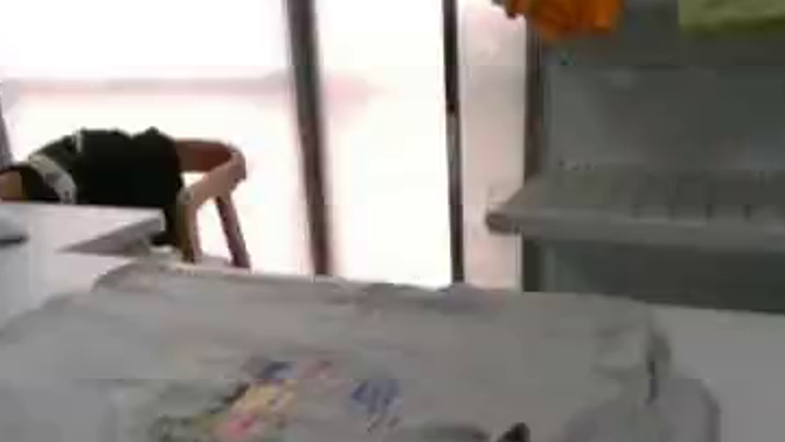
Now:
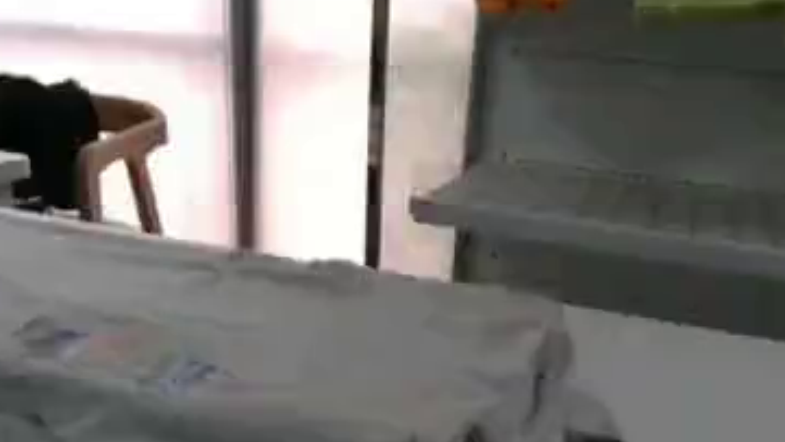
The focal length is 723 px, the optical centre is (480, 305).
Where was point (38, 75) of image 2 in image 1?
[124, 127]
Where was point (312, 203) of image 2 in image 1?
[380, 221]
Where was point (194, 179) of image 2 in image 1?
[270, 207]
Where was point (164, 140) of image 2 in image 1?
[244, 176]
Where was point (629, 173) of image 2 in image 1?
[681, 168]
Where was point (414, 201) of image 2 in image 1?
[489, 215]
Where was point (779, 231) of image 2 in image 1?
out of view
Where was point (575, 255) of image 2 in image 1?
[636, 250]
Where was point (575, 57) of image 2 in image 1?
[621, 66]
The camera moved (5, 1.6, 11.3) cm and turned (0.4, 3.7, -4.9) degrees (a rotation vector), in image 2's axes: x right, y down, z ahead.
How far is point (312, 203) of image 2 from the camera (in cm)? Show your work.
Match in image 1: (380, 221)
Lens distortion: small
With the camera's turn undone = (380, 221) rotated by (-0.4, -3.7, 4.9) degrees = (340, 215)
Parallax in x = 340 − 312 = 28 px
Pixels from centre = 340 − 480 = -140 px
Depth = (focal length × move right − pixels from centre × move ahead) / parallax = (723 × 5 − (-140) × 11.3) / 28 = (3615 − (-1582)) / 28 = 5197 / 28 = 185.6 cm
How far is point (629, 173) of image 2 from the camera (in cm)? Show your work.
Match in image 1: (681, 168)
Lens distortion: small
With the camera's turn undone = (681, 168) rotated by (-0.4, -3.7, 4.9) degrees = (642, 191)
Parallax in y = 191 − 173 = 18 px
Pixels from centre = 191 − 305 = -114 px
Depth = (focal length × move down − pixels from centre × move ahead) / parallax = (723 × 1.6 − (-114) × 11.3) / 18 = (1156.8 − (-1288.2)) / 18 = 2445 / 18 = 135.8 cm
